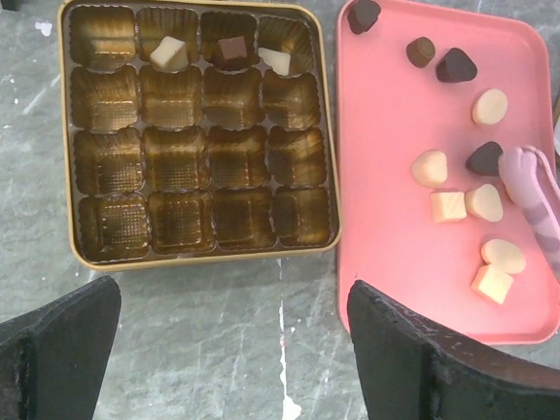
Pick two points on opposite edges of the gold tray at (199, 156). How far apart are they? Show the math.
Actual size ≈ 17.9 cm
Edges: (64, 137), (328, 123)
Size in pixels = √((328 − 64)² + (137 − 123)²) = 264 px
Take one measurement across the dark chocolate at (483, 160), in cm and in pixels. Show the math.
Actual size ≈ 3.1 cm
Edges: (481, 175), (487, 142)
Size in pixels = √((487 − 481)² + (175 − 142)²) = 34 px
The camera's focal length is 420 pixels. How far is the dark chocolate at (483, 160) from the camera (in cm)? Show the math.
Distance = focal length × actual size ÷ size in pixels = 420 × 3.1 ÷ 34 = 38.3 cm
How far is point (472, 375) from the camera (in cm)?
6.8
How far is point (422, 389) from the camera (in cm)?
8.5
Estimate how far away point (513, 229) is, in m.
0.389
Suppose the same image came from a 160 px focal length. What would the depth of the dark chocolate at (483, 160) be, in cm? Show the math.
Distance = focal length × actual size ÷ size in pixels = 160 × 3.1 ÷ 34 = 14.6 cm
